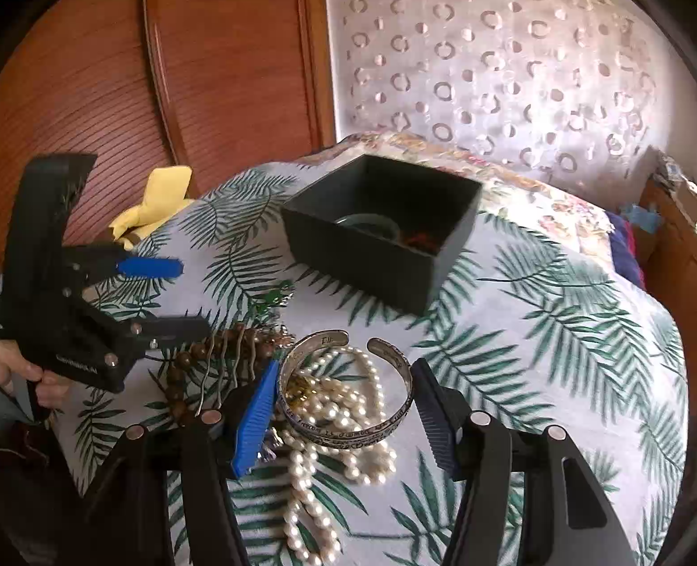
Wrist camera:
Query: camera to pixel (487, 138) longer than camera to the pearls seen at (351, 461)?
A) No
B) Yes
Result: B
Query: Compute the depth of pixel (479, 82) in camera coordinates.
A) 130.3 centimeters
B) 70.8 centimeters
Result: A
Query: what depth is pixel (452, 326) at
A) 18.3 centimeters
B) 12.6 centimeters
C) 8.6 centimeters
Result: A
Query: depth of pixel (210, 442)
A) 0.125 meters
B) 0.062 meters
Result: B
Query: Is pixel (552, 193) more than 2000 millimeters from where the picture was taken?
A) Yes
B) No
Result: B
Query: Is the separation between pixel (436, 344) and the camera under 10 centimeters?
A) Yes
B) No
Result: B
